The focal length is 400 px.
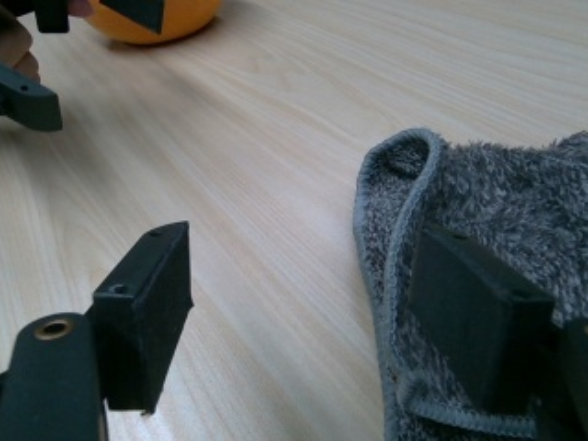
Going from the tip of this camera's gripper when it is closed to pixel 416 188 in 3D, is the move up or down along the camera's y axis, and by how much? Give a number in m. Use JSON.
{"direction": "up", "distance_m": 0.020}

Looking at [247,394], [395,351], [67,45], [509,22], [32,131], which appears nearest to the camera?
[395,351]

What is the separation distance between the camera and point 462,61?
279mm

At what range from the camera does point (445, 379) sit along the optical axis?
12.2cm

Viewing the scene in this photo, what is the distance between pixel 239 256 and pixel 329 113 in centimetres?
11.9

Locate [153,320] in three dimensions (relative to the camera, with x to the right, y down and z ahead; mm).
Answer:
(-26, 19, 72)

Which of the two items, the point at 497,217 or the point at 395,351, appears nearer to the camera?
the point at 395,351

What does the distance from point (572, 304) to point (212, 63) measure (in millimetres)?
285

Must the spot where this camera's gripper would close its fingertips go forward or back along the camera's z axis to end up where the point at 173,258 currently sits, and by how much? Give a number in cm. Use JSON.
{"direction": "back", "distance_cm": 2.7}

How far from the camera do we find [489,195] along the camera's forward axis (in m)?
0.169

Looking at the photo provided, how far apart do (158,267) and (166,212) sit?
139 millimetres

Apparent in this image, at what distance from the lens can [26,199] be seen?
229 millimetres

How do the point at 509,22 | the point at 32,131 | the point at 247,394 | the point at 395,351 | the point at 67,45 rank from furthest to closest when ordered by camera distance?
the point at 67,45, the point at 509,22, the point at 32,131, the point at 247,394, the point at 395,351

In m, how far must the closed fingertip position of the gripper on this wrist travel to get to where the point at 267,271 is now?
0.069

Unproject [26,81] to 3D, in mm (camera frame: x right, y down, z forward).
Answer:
(-123, -64, 173)

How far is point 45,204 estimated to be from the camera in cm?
22.4

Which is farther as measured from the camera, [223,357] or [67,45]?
[67,45]

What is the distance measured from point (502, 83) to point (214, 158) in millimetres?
184

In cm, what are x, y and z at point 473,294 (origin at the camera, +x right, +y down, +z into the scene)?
(3.3, 1.4, 7.7)

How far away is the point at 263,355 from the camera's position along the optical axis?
15.4 cm

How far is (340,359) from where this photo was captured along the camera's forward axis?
151 mm

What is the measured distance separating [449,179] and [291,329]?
0.088 metres

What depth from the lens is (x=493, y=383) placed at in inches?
2.82

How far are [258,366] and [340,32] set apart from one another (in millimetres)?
278

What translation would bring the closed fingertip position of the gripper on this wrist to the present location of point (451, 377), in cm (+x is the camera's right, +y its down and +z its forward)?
(4.7, 3.8, 1.0)

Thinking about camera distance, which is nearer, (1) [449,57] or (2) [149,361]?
(2) [149,361]

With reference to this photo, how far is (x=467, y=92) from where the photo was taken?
10.00 inches
